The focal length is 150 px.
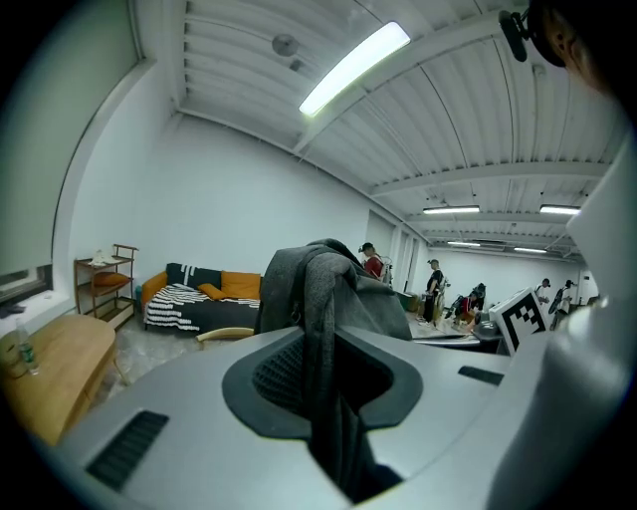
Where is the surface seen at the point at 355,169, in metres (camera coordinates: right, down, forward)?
(0.878, -2.124, 3.453)

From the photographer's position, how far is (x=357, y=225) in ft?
13.983

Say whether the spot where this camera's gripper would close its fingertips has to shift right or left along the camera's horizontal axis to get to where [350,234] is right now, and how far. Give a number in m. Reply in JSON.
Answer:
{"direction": "right", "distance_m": 0.824}

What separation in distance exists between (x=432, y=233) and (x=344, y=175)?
17.424 ft

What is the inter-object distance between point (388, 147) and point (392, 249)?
391.1 cm

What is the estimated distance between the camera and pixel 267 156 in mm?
2676

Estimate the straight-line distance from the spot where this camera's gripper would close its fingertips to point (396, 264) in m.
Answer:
6.279

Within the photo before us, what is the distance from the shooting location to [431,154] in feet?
7.377

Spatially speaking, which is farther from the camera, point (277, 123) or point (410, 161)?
point (410, 161)

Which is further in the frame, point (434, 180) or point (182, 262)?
point (434, 180)

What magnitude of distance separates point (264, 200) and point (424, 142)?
321.3cm

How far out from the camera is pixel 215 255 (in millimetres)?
2313

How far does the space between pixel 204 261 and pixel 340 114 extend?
10.408 feet

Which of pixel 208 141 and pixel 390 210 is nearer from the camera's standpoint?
pixel 208 141

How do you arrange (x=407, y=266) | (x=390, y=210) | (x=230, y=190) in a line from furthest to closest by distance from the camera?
(x=407, y=266) > (x=390, y=210) > (x=230, y=190)

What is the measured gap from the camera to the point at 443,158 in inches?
87.43

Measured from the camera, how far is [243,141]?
2360 millimetres

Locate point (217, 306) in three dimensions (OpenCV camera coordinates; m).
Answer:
(-1.360, 0.688, 1.699)

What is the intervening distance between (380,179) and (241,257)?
3.845m

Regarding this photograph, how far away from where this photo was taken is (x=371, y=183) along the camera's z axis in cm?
395.0

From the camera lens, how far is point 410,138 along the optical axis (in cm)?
206.4

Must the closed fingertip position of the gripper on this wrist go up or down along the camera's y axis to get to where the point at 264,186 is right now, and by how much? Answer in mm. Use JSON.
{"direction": "up", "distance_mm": 1382}

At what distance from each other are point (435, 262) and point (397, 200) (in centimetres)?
245.9

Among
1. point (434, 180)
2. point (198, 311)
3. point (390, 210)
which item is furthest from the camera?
point (390, 210)

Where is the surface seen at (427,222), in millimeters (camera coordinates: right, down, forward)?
(4242, -1257, 5213)

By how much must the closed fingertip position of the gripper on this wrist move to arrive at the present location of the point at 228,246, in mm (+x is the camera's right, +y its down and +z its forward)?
(-1654, -189, 2327)

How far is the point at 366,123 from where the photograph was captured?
1.996m
